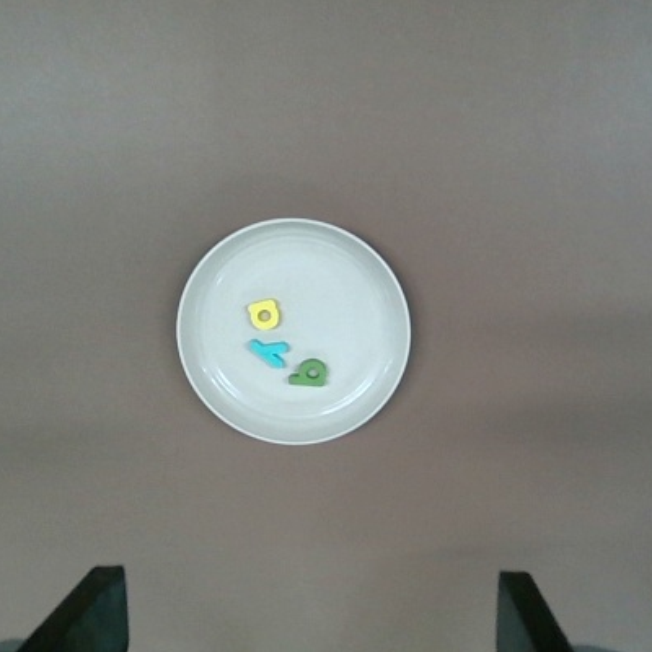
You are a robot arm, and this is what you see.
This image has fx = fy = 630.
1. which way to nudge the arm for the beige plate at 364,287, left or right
Right
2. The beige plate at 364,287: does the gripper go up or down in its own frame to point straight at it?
Up
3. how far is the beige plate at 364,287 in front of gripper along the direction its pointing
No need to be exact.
About 39 cm
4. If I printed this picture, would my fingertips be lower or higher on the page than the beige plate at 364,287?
Lower
